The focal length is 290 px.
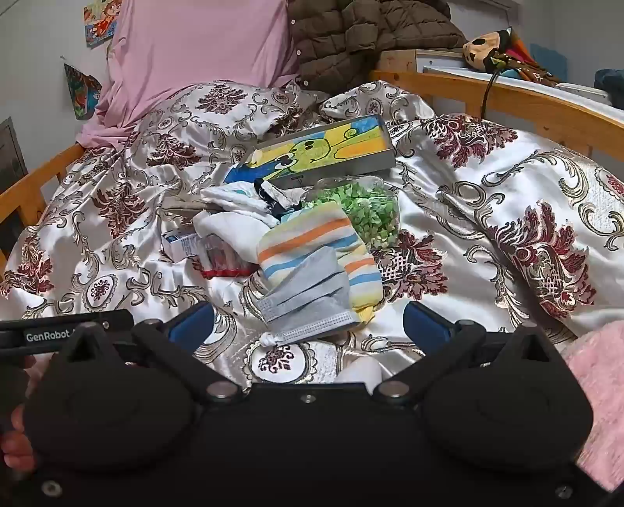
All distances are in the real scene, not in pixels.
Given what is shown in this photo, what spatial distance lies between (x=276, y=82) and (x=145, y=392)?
4.626 feet

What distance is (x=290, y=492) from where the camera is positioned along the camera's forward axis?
33 mm

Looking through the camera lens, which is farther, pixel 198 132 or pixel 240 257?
pixel 198 132

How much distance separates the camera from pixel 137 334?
0.249ft

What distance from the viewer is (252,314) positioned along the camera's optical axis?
0.339 m

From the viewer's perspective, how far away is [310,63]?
3.011 ft

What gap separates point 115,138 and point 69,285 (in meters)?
0.781

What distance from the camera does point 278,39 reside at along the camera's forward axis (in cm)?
108.9

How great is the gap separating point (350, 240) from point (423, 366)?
297mm

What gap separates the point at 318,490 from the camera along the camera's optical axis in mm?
34

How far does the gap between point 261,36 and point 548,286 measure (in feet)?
4.613

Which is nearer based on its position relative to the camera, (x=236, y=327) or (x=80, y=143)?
(x=236, y=327)

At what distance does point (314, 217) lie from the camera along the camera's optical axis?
382 mm

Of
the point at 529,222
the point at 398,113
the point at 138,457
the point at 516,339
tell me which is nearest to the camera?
the point at 138,457

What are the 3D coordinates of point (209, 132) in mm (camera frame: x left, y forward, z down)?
(339, 810, -357)

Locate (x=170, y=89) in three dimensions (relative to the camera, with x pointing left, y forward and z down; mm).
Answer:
(641, 1010, -685)

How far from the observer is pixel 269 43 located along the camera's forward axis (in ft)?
3.565
